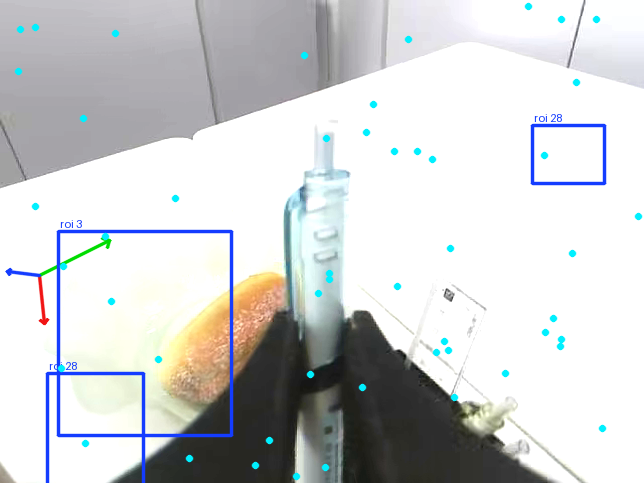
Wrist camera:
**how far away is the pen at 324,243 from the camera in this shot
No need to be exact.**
11 cm

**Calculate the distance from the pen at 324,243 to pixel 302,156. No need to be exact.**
56 cm

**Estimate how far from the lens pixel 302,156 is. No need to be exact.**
66 cm

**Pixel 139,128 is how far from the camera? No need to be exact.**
109 cm

